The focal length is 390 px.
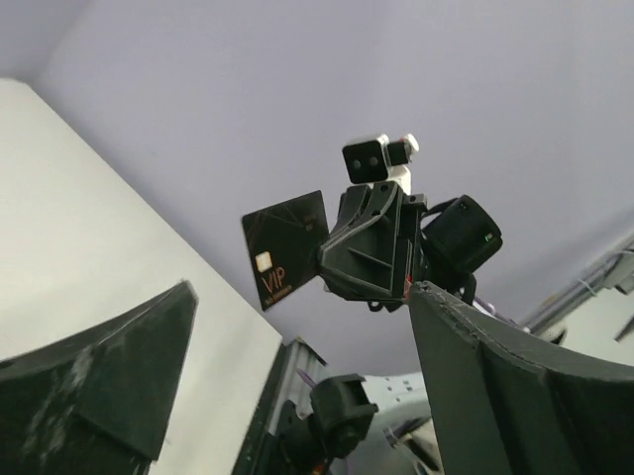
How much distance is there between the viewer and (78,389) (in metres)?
0.077

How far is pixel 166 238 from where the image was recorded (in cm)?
73.5

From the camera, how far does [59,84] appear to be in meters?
0.777

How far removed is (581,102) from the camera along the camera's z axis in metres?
0.682

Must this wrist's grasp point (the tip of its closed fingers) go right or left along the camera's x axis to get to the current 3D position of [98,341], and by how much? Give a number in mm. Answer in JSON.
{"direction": "left", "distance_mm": 43}

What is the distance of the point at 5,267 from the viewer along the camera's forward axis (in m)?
0.424

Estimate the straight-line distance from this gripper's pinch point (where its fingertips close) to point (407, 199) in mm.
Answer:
219

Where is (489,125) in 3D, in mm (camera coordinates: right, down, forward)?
(313, -215, 708)

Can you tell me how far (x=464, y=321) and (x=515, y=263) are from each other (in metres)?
0.755

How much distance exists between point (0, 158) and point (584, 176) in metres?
0.959

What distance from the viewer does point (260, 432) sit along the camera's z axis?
0.553 meters

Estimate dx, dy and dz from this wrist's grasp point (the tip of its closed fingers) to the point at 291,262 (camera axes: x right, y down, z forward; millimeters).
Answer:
(-11, -6, 89)

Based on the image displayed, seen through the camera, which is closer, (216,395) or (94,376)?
(94,376)

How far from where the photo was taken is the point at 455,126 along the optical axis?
0.716 metres

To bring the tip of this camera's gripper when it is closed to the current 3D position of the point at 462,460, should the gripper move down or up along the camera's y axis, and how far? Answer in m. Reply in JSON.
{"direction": "down", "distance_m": 0.036}

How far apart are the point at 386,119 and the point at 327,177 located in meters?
0.157

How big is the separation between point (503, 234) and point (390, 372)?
1.232ft

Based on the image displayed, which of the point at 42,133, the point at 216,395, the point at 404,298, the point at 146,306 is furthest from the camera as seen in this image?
the point at 42,133

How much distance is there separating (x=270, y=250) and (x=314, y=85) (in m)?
0.585

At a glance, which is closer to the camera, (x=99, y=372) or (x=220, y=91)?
(x=99, y=372)

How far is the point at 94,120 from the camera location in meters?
0.787

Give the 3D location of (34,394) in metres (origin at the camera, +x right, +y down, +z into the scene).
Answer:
(-0.048, 0.026, 0.065)

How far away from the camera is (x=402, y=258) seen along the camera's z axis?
0.316 meters

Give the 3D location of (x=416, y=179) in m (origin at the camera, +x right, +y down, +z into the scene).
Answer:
(0.187, -0.121, 0.747)

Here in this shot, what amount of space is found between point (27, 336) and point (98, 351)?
1.302 feet

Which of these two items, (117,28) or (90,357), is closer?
(90,357)

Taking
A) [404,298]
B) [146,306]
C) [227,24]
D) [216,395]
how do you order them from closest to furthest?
[146,306], [404,298], [216,395], [227,24]
